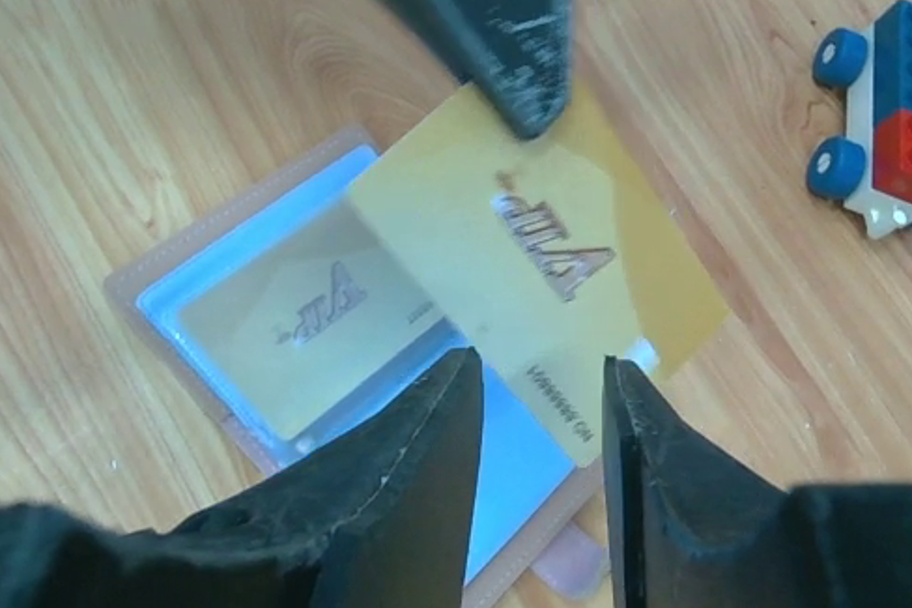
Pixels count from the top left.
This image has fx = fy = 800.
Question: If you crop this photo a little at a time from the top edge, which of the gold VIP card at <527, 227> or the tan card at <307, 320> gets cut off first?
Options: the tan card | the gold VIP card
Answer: the gold VIP card

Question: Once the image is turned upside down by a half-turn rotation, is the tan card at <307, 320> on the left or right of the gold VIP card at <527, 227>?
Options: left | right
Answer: right

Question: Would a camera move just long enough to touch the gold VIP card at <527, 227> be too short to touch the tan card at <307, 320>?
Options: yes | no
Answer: yes

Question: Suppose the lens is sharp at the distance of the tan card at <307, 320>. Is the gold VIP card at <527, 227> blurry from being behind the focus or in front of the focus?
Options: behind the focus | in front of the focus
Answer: in front of the focus

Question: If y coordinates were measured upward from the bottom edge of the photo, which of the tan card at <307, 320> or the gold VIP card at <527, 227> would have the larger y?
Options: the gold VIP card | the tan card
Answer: the gold VIP card

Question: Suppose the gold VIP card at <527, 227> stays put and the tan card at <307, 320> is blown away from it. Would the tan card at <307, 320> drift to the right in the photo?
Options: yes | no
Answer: no

